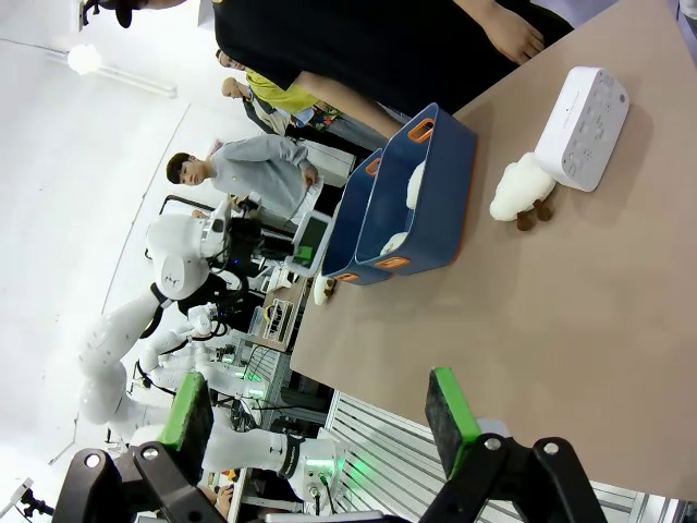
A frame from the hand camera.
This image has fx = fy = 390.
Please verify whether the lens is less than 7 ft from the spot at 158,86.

nope

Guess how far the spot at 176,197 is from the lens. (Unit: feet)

15.9 ft

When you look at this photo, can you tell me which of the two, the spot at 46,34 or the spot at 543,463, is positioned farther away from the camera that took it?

the spot at 46,34

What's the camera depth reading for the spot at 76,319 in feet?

13.0 ft

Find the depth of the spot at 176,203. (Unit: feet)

16.3 ft

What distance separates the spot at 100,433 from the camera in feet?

12.8 ft

